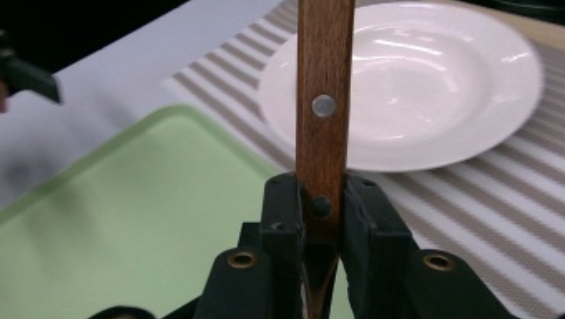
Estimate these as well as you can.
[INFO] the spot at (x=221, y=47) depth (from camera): 43.4 centimetres
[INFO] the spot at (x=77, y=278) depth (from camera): 25.8 centimetres
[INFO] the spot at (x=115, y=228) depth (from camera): 28.2 centimetres
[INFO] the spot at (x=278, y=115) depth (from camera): 28.3 centimetres
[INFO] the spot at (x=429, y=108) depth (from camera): 29.2 centimetres
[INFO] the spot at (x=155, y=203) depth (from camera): 29.0 centimetres
